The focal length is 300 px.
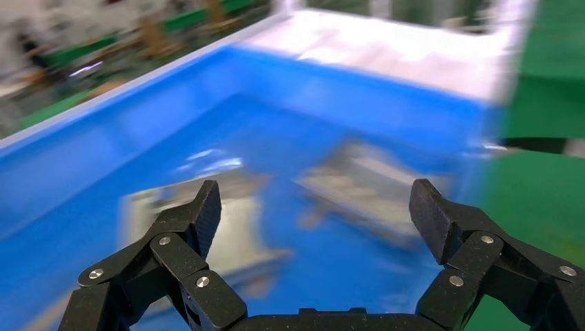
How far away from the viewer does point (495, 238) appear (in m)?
0.104

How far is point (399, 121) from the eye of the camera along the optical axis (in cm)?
38.5

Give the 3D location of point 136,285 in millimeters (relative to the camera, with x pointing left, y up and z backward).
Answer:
(51, -38, -97)

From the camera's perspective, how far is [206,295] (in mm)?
83

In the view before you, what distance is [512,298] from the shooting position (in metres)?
0.099

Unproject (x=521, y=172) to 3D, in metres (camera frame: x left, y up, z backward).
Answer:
(-0.530, -0.007, -0.689)

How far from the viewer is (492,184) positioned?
67.1cm

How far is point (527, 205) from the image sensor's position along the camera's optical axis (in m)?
0.605

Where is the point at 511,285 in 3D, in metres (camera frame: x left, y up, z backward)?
(-0.072, -0.038, -0.098)

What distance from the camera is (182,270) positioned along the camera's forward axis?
0.305 ft

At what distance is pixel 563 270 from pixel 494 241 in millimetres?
19

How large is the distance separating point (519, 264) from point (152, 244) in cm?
12.5

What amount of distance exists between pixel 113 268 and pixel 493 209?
70.4cm

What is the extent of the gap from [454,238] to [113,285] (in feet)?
0.399

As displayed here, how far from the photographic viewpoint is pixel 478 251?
98 millimetres

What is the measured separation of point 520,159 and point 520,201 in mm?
161

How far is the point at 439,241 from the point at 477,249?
27 millimetres

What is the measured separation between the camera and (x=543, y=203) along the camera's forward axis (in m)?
0.606
